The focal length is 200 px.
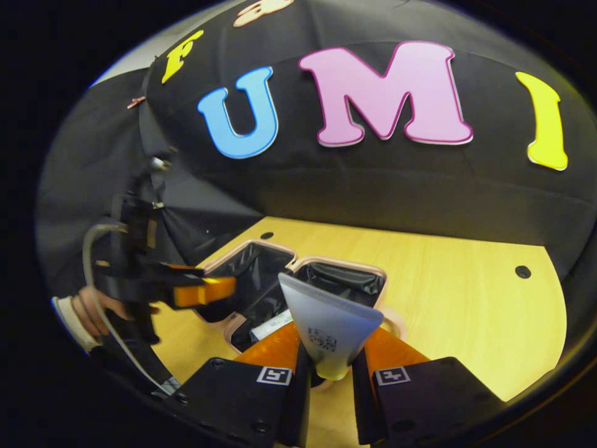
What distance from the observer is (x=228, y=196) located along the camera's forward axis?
78.9 centimetres

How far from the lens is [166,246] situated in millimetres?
862

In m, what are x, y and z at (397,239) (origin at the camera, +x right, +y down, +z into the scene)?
(0.304, 0.053, 0.559)

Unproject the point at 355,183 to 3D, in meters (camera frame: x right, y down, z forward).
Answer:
(0.150, -0.123, 0.509)

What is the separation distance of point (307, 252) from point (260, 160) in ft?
1.186

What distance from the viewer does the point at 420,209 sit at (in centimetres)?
45.8

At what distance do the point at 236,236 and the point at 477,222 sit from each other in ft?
2.892

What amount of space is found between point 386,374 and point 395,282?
416 mm

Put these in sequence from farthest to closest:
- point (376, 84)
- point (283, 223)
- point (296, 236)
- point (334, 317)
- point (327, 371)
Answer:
point (283, 223) → point (296, 236) → point (376, 84) → point (327, 371) → point (334, 317)

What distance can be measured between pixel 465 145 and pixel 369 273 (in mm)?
390

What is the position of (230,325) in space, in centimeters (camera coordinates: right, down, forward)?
(-13.4, 21.0, 31.2)

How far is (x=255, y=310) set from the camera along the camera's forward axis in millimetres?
365

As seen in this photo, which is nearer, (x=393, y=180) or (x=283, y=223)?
(x=393, y=180)

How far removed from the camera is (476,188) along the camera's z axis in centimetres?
32.8

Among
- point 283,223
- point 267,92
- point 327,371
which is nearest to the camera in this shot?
point 327,371

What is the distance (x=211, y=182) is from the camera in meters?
0.760

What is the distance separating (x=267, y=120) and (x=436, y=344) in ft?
2.302

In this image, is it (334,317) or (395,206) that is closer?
(334,317)

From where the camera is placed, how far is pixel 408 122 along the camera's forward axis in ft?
1.061

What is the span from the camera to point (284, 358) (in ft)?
0.265

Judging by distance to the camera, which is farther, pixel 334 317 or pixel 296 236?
pixel 296 236

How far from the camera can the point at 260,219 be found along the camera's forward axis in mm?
845

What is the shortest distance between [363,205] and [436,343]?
0.444 m
